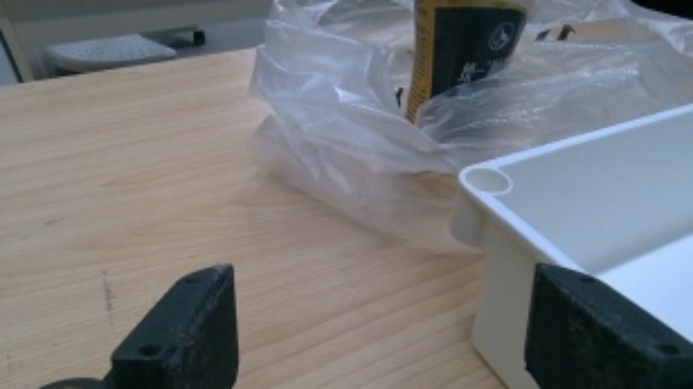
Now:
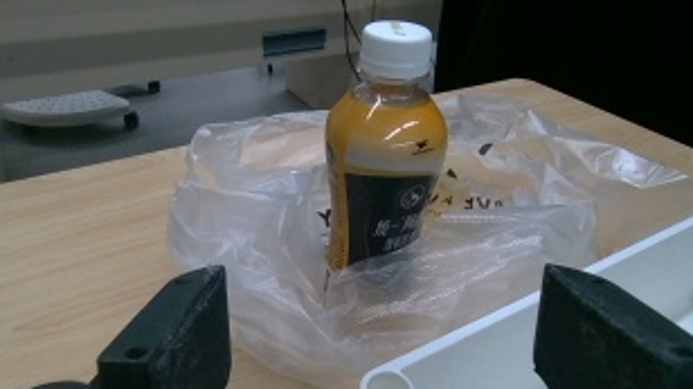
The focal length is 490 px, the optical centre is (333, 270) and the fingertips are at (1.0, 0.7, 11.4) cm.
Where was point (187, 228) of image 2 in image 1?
[277, 65]
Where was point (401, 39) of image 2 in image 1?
out of view
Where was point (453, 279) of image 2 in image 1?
[548, 98]
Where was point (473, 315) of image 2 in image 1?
[567, 134]
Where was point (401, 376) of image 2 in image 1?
[499, 172]
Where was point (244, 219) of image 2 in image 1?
[331, 63]
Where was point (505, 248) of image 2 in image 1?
[600, 74]
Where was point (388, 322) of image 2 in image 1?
[483, 132]
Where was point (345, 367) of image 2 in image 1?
[439, 169]
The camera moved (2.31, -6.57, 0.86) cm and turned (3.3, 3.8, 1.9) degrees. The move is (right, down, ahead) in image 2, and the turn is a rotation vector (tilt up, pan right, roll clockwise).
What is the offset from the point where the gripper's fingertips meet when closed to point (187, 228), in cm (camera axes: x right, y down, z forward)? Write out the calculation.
In image 1: (277, 65)
Lens distortion: small
Corrected for the turn = (277, 65) rotated by (-3.3, -3.8, -1.9) degrees = (239, 98)
Disparity in y = 98 - 228 = -130 px
Pixels from centre = 98 - 270 = -172 px
Depth = (focal length * move down - pixels from centre * move ahead) / disparity = (490 * (-6.57) - (-172) * 0.86) / (-130) = (-3219.3 - (-147.92)) / (-130) = -3071.38 / (-130) = 23.6 cm
Right of the camera = (x - centre x) * depth / focal length = (187 - 333) * 23.6 / 490 = -7.0 cm
Down from the camera = (y - centre y) * depth / focal length = (228 - 270) * 23.6 / 490 = -2.0 cm
From the fingertips = (right, down, depth) - fingertips = (-7.0, -2.0, 23.6) - (1.0, 0.7, 11.4) = (-8.0, -2.7, 12.2) cm
If I closed now, would that point be between the fingertips? no
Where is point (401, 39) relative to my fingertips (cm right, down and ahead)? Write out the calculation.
In image 1: out of view, so can't triangulate
Estimated depth ~ 19.8 cm
Right of the camera = (x - centre x) * depth / focal length = (401 - 333) * 19.8 / 490 = 2.7 cm
Down from the camera = (y - centre y) * depth / focal length = (39 - 270) * 19.8 / 490 = -9.3 cm
From the fingertips = (right, down, depth) - fingertips = (2.7, -9.3, 19.8) - (1.0, 0.7, 11.4) = (1.7, -10.0, 8.4) cm
If I closed now, would that point be between the fingertips? no
